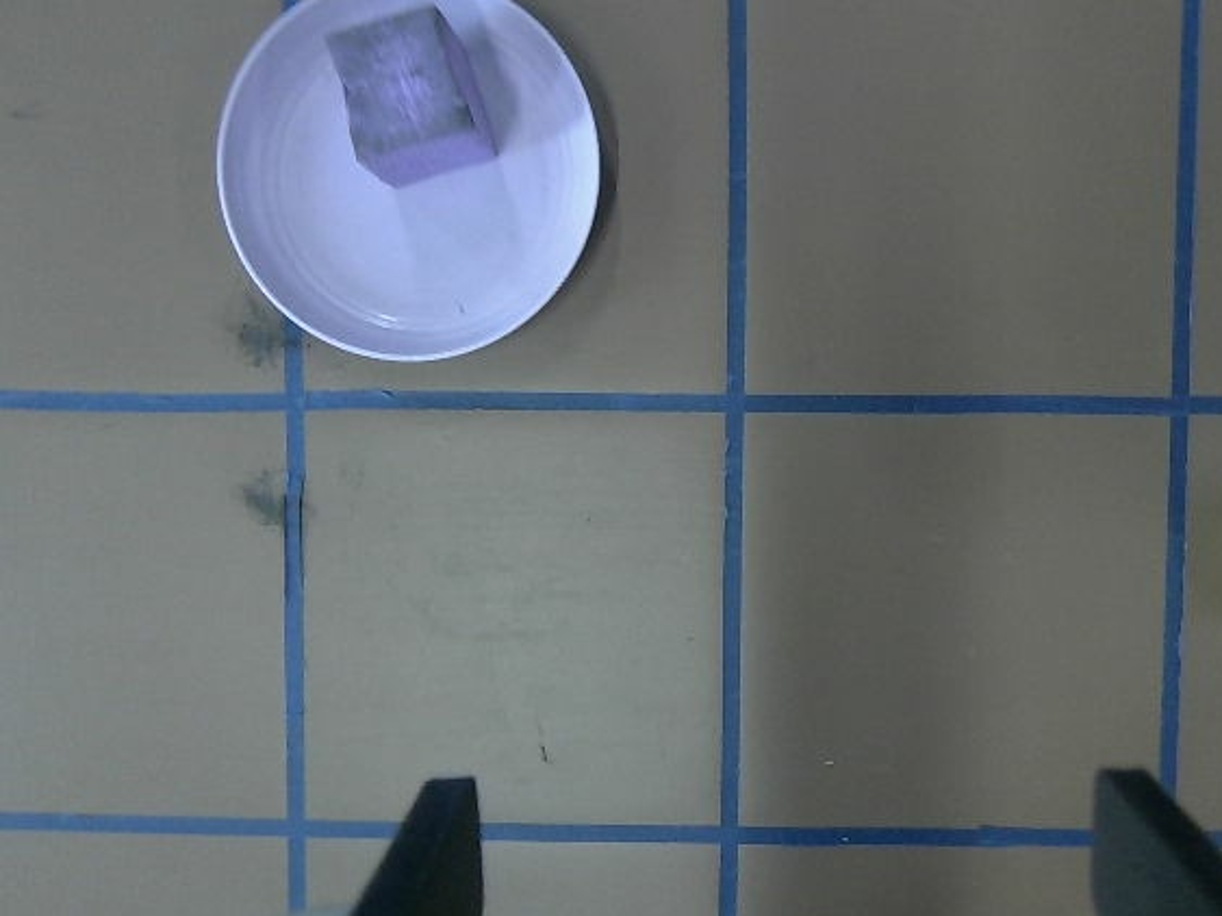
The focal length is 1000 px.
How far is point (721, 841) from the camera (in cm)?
55.4
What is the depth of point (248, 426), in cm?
55.1
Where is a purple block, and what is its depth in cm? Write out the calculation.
Location: (417, 118)
Opposite edges: (385, 17), (433, 175)
Span in pixels = √((433 − 385)² + (175 − 17)²) = 165 px
True span ≈ 8.0 cm
Distance = focal length × true span ÷ span in pixels = 1000 × 8.0 ÷ 165 = 48.5 cm
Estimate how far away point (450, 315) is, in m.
0.542
